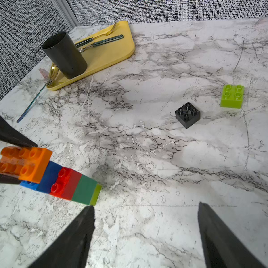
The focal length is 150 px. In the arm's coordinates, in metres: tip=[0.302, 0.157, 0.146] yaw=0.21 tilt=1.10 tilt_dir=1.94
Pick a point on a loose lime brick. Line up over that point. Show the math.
Loose lime brick: at (232, 96)
Spot straight below the gripper: (174, 230)
Gap right in the image ≈ 0.119 m
Gap up in the image ≈ 0.180 m
Image right, in the arm's axes = (cos(yaw), sin(yaw)) = (cos(0.21), sin(0.21)) = (0.978, 0.208)
Image up, in the arm's axes = (-sin(yaw), cos(yaw)) = (-0.208, 0.978)
Move = gap right × image right + gap up × image up = 0.119 × (0.978, 0.208) + 0.180 × (-0.208, 0.978) = (0.079, 0.201) m
Target = tip + move = (0.302, 0.157) + (0.079, 0.201) = (0.381, 0.358) m
Length of the move = √(0.079² + 0.201²) = 0.216 m
Lined up before moving (within 0.02 m)? 0.216 ≥ 0.02, so no
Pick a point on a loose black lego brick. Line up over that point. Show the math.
Loose black lego brick: at (187, 115)
Spot straight below the gripper: (174, 230)
Gap right in the image ≈ 0.042 m
Gap up in the image ≈ 0.157 m
Image right, in the arm's axes = (cos(yaw), sin(yaw)) = (cos(0.21), sin(0.21)) = (0.978, 0.208)
Image up, in the arm's axes = (-sin(yaw), cos(yaw)) = (-0.208, 0.978)
Move = gap right × image right + gap up × image up = 0.042 × (0.978, 0.208) + 0.157 × (-0.208, 0.978) = (0.008, 0.162) m
Target = tip + move = (0.302, 0.157) + (0.008, 0.162) = (0.310, 0.319) m
Length of the move = √(0.008² + 0.162²) = 0.162 m
Lined up before moving (within 0.02 m)? 0.162 ≥ 0.02, so no
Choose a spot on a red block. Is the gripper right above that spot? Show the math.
Red block: at (65, 183)
Spot straight below the gripper: (174, 230)
Gap right in the image ≈ -0.111 m
Gap up in the image ≈ 0.039 m
Image right, in the arm's axes = (cos(yaw), sin(yaw)) = (cos(0.21), sin(0.21)) = (0.978, 0.208)
Image up, in the arm's axes = (-sin(yaw), cos(yaw)) = (-0.208, 0.978)
Move = gap right × image right + gap up × image up = -0.111 × (0.978, 0.208) + 0.039 × (-0.208, 0.978) = (-0.117, 0.015) m
Target = tip + move = (0.302, 0.157) + (-0.117, 0.015) = (0.185, 0.172) m
Length of the move = √((-0.117)² + 0.015²) = 0.118 m
Lined up (within 0.02 m)? 0.118 ≥ 0.02, so no
